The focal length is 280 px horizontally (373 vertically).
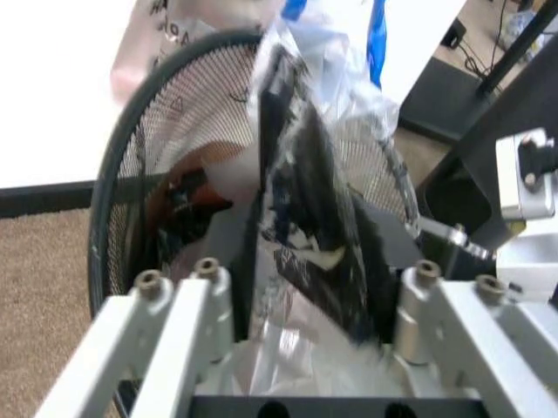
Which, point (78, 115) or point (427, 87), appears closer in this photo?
point (78, 115)

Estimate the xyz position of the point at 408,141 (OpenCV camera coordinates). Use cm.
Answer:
(45.9, -18.2, 100.8)

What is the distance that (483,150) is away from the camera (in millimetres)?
687

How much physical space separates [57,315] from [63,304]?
0.045 ft

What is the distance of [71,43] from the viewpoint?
0.338 metres

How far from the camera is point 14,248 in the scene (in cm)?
43.5

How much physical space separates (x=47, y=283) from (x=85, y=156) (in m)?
0.157

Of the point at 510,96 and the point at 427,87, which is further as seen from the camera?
the point at 427,87

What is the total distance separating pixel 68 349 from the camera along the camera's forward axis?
0.405m

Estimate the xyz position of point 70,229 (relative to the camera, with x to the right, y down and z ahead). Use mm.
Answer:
(-356, 25, 477)

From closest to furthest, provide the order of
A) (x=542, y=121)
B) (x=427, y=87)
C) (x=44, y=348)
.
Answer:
(x=44, y=348) < (x=542, y=121) < (x=427, y=87)

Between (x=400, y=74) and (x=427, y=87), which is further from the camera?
(x=427, y=87)

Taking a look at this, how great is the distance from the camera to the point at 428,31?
1.902ft

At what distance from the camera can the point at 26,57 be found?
1.081 ft

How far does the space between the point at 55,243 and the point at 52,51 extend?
241mm

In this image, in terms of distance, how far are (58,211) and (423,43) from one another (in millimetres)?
743

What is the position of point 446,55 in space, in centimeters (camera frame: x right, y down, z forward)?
(93.3, -64.6, 157.7)

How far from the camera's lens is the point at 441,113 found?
3.458ft

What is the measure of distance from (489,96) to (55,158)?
158.7 centimetres

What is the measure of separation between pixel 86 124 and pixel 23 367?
10.37 inches

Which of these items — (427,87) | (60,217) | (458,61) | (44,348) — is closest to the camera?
(44,348)

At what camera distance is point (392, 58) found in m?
0.591

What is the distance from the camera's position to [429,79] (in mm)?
1135
